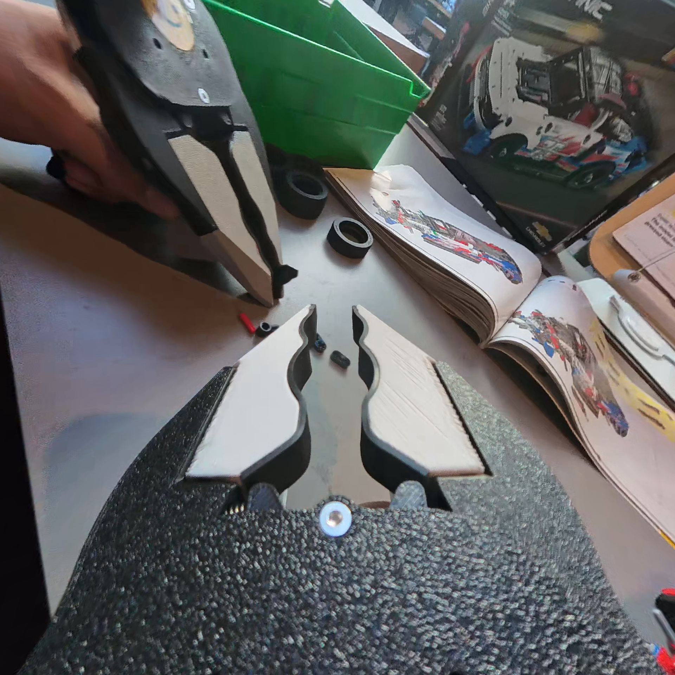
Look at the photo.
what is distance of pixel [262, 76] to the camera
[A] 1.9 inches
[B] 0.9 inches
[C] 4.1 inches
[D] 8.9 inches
D
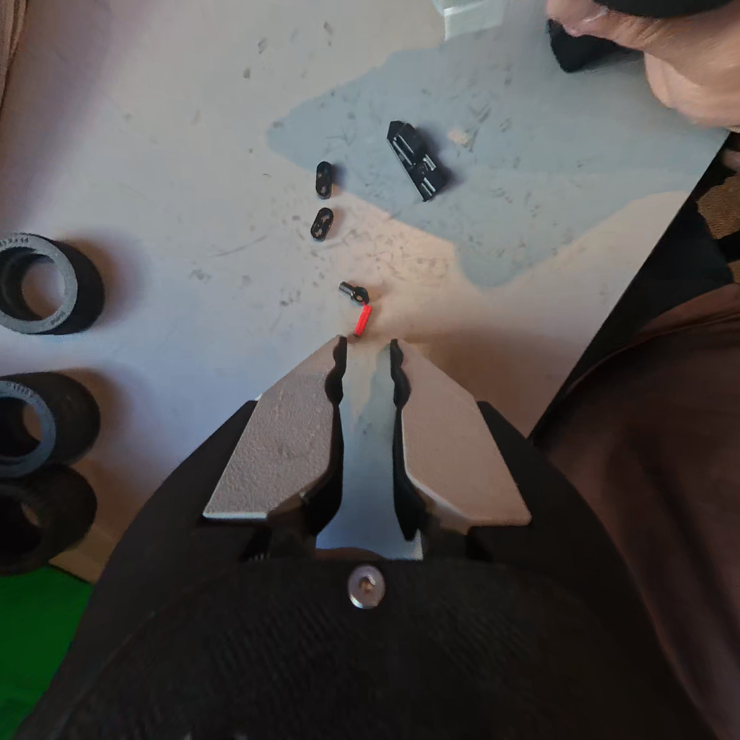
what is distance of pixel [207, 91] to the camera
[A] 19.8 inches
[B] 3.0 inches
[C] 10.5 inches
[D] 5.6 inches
D
